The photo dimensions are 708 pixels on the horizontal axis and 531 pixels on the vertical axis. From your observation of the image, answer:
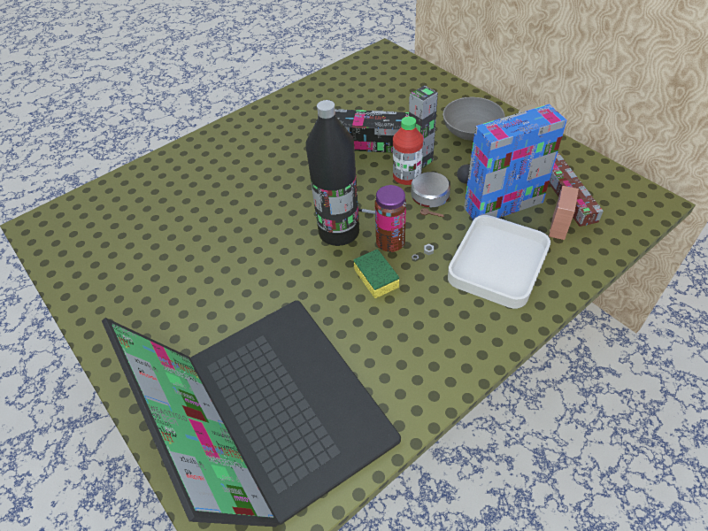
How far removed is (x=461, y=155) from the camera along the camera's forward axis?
4.332 ft

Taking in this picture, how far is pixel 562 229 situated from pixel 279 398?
25.45 inches

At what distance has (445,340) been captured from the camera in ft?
3.273

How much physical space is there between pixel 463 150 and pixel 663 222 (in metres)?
0.461

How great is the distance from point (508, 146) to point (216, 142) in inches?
29.09

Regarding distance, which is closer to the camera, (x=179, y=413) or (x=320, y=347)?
(x=179, y=413)

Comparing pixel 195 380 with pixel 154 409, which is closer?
pixel 154 409

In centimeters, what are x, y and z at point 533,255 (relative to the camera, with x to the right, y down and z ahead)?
(35.8, -2.0, 110.9)

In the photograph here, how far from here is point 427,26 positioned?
1.720 metres

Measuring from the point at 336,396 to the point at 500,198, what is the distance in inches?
20.77

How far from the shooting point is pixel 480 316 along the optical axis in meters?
1.026

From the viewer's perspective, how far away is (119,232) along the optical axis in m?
1.215

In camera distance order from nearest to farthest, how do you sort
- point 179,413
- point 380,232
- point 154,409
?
point 154,409, point 179,413, point 380,232

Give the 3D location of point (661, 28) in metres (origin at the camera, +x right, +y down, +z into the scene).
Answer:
(0.654, -0.504, 1.181)

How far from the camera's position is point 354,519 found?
141.4cm

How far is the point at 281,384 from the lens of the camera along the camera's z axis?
94.4 centimetres

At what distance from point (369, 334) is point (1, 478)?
1215 mm

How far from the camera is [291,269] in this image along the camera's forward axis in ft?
3.681

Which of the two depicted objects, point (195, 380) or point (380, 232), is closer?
point (195, 380)

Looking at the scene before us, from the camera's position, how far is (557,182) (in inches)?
47.30

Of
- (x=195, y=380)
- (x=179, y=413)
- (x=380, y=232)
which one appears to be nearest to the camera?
(x=179, y=413)

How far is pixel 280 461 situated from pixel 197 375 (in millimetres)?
215

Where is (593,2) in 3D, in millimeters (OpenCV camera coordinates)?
(546, -601, 1266)
